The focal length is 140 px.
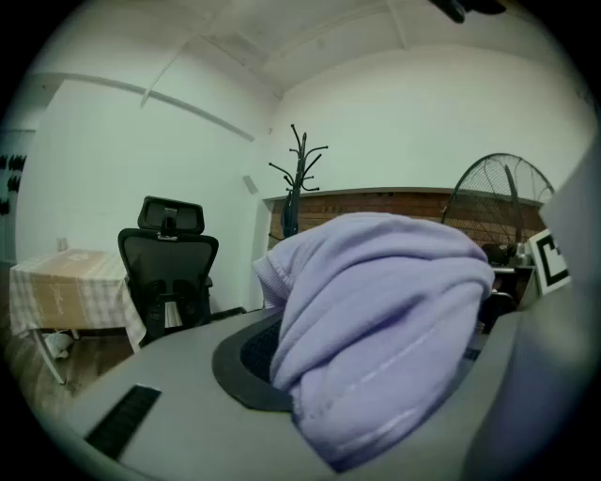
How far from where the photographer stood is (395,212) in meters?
0.843

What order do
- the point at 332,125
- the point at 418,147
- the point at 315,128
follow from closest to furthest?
the point at 418,147
the point at 332,125
the point at 315,128

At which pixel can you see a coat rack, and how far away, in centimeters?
(296, 183), 80.8 centimeters

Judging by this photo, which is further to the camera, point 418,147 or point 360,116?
point 360,116

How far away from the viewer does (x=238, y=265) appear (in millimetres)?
1503

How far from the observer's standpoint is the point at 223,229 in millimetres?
1342

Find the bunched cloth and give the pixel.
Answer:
(376, 319)

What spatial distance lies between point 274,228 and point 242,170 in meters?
0.754

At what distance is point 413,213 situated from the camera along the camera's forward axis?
0.772 m

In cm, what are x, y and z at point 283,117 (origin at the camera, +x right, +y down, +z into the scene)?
(-23.8, -150.5, 143.2)

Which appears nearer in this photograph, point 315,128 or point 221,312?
point 315,128

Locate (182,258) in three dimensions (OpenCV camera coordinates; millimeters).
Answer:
(-605, 99, 590)

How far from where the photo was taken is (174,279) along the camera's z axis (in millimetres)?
596

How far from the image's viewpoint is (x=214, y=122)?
1.061 meters

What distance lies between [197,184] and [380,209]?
1553 millimetres

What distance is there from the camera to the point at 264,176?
152.8cm

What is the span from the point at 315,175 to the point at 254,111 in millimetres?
1245

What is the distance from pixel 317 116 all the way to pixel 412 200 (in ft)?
3.772

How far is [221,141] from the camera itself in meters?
1.169
